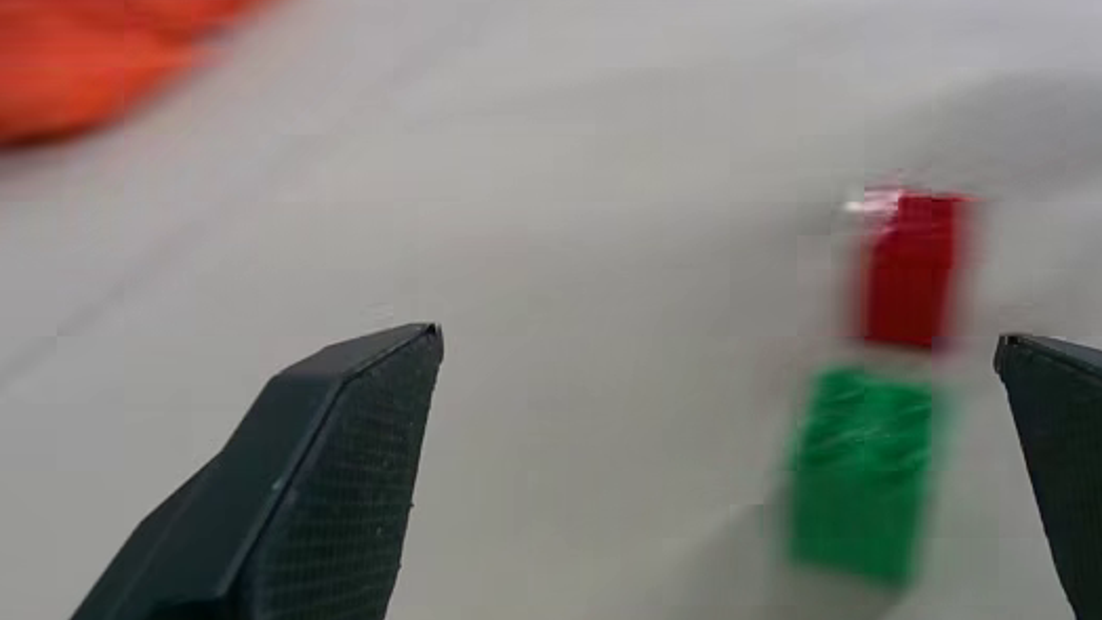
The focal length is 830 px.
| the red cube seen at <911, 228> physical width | 2.5 cm |
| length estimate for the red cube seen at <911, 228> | 4.8 cm |
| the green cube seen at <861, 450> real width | 2.9 cm |
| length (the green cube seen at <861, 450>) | 4.7 cm |
